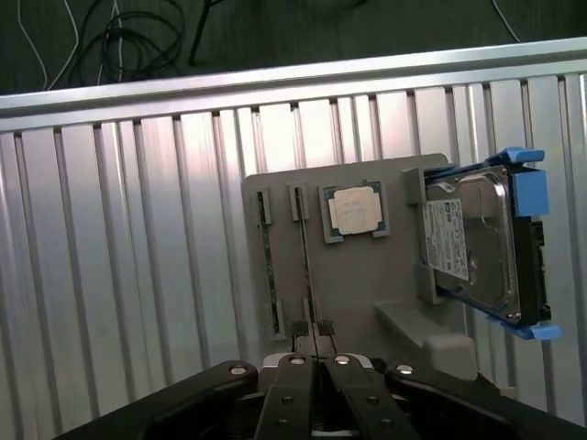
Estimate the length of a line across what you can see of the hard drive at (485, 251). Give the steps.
Physical size ≈ 10.3 cm
Edges: (482, 164), (488, 313)
Size in pixels = √((488 − 482)² + (313 − 164)²) = 149 px
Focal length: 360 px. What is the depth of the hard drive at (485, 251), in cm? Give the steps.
Depth = focal length × physical size ÷ size in pixels = 360 × 10.3 ÷ 149 = 24.9 cm
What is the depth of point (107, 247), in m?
0.364
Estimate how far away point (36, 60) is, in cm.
120.3
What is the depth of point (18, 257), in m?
0.362
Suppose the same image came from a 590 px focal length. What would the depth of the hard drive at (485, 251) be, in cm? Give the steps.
Depth = focal length × physical size ÷ size in pixels = 590 × 10.3 ÷ 149 = 40.8 cm
